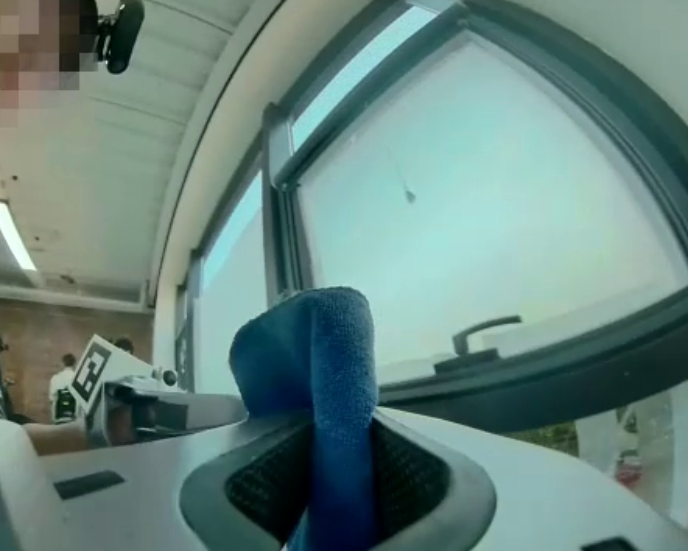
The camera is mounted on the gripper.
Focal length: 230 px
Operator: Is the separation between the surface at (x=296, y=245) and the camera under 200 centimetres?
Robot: Yes.
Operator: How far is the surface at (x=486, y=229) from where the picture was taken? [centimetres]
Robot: The camera is 40.1 centimetres from the surface at (x=486, y=229).
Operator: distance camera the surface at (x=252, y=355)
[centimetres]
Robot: Approximately 10.7 centimetres.
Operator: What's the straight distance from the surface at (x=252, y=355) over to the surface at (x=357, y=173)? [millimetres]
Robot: Around 668 millimetres.
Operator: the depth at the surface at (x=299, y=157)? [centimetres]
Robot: Somewhere near 80.0 centimetres.
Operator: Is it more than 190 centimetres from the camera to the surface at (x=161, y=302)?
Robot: Yes.
